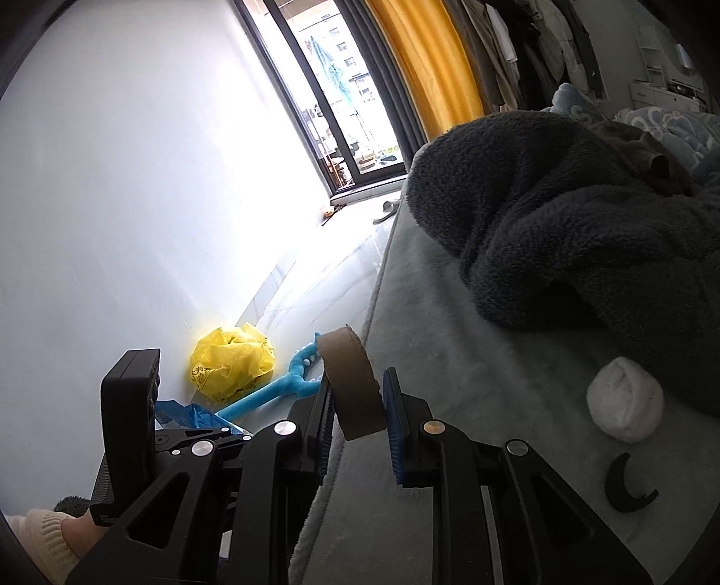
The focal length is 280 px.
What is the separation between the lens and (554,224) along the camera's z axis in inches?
5.54

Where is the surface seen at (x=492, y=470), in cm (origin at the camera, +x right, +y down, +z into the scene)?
(3.8, 4.8, 6.2)

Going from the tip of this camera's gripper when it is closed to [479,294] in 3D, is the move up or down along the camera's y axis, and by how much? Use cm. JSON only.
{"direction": "up", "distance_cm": 4.5}

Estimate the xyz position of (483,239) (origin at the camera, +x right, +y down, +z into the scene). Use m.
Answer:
(0.112, -0.058, 0.228)

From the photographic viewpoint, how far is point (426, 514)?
0.136 meters

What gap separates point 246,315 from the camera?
4.095 feet

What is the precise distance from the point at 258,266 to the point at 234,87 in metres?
1.194

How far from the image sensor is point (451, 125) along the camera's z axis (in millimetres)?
1375

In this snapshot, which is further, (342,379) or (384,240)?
(384,240)

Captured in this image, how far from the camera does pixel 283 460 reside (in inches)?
2.64

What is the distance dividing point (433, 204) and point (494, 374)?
17.4 cm

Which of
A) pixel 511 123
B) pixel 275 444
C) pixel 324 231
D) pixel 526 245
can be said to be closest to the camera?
pixel 275 444

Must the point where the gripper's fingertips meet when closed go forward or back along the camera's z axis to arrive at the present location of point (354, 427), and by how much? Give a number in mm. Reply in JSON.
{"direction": "back", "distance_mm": 23}

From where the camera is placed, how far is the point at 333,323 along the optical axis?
1067 mm

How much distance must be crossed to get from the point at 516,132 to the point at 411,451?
0.840 ft

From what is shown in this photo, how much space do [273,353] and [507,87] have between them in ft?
5.825

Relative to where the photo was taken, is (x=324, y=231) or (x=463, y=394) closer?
(x=463, y=394)

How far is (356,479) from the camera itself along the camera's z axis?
0.179 metres

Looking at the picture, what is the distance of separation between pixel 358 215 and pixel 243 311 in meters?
1.026

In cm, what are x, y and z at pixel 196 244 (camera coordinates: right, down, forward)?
(-70.0, -25.5, 101.8)

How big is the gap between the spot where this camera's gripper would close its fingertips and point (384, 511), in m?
0.107

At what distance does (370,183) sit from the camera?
2.069 metres

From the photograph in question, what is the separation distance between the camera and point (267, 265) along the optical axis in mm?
1432

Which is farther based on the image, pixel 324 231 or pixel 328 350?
pixel 324 231

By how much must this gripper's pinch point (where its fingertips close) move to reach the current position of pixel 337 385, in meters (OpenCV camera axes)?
(-0.010, -0.004, -0.024)

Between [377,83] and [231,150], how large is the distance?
3.109ft

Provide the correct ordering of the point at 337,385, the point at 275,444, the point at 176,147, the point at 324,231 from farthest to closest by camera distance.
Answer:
the point at 324,231 > the point at 176,147 > the point at 337,385 > the point at 275,444
